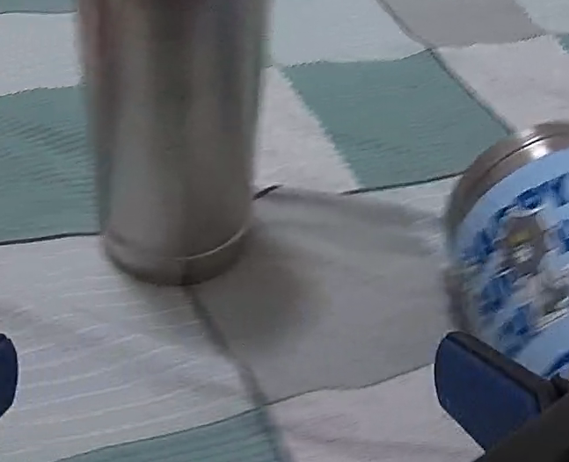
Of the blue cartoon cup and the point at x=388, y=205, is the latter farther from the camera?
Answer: yes
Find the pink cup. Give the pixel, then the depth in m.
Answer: This photo doesn't show any pink cup.
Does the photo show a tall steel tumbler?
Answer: yes
